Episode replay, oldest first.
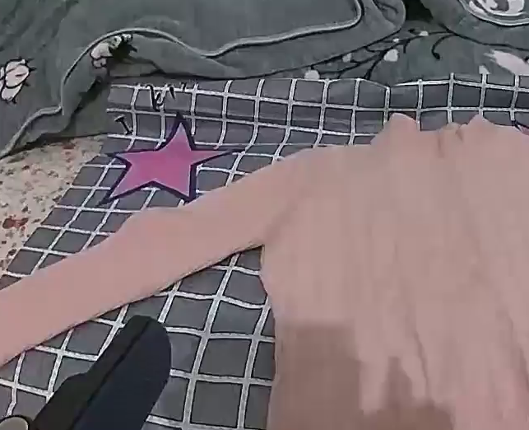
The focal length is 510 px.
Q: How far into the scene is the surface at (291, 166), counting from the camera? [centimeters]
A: 56.3 centimeters
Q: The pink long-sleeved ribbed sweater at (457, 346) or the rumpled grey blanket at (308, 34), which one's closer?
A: The pink long-sleeved ribbed sweater
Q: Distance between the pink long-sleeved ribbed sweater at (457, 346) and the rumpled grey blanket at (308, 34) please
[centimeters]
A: 48.1 centimeters
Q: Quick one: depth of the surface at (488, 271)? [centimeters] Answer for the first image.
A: 38.6 centimeters
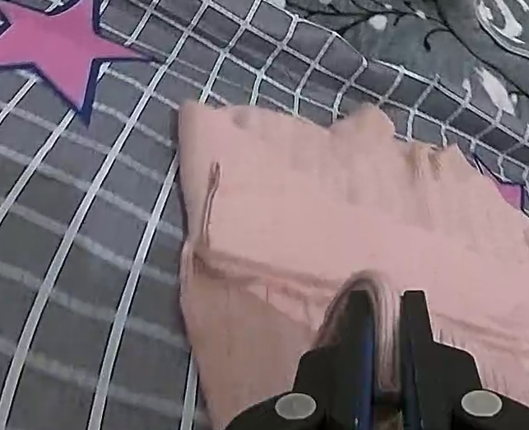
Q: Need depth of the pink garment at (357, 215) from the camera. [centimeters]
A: 36.1 centimeters
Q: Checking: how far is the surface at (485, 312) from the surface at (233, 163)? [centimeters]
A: 20.9 centimeters
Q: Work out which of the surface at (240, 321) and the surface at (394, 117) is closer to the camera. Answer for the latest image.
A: The surface at (240, 321)
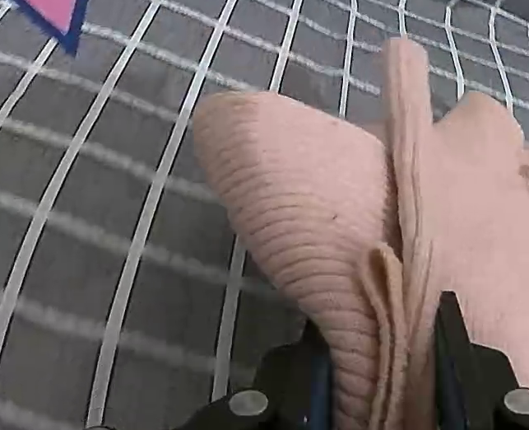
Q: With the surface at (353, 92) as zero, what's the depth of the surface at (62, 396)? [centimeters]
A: -13.6 centimeters
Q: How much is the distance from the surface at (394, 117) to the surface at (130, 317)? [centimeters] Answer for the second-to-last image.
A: 36.9 centimeters
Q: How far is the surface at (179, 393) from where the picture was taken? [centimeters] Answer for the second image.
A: 23.7 centimeters
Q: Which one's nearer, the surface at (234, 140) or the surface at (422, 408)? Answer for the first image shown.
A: The surface at (422, 408)
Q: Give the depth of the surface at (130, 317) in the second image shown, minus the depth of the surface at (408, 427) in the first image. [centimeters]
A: -4.2 centimeters
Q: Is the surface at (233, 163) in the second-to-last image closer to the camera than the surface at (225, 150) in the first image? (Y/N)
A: Y
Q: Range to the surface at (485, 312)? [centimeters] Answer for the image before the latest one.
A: 34.0 centimeters
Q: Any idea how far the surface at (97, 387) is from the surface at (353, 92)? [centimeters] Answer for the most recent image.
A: 22.0 centimeters
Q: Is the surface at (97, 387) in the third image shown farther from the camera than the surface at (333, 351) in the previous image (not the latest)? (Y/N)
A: Y
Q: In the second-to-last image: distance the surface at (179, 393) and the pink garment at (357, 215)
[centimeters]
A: 18.8 centimeters
